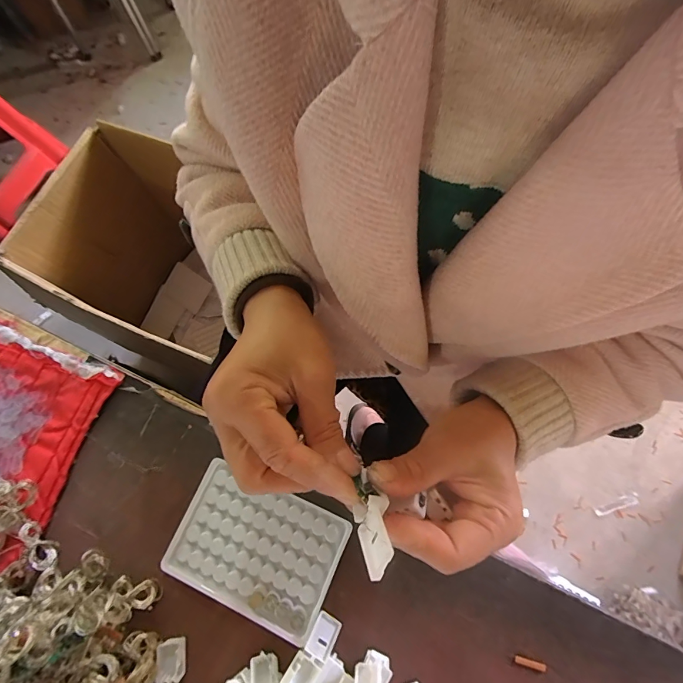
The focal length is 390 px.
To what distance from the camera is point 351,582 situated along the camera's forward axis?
1.039 feet

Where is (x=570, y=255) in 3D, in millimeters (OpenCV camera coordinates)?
(116, -44, 198)

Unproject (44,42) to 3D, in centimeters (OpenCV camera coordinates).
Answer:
(-111.1, -111.8, 145.8)

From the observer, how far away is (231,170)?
1.010 ft

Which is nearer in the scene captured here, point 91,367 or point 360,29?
point 360,29

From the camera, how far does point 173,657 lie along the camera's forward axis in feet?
0.990

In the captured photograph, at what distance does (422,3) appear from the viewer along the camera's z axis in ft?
0.482

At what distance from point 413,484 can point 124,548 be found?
0.274m

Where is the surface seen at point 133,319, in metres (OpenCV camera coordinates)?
(-0.545, -0.058, 1.020)

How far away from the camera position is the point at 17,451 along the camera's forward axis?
1.136 feet

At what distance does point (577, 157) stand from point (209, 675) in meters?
0.406

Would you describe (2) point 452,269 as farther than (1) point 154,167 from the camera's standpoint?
No

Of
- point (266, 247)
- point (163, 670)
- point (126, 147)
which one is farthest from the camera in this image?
point (126, 147)

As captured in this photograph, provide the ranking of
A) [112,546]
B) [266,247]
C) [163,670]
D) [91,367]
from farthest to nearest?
1. [91,367]
2. [112,546]
3. [163,670]
4. [266,247]

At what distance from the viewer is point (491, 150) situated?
0.189m

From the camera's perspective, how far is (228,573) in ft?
1.025

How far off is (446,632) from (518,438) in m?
0.167

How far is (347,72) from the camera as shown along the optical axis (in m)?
0.164

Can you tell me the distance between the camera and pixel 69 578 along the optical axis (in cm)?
31.0

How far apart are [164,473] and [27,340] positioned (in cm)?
19.5

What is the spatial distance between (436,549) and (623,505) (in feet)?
3.433

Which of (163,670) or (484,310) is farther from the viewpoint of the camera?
(163,670)

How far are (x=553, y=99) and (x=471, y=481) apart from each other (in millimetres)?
191
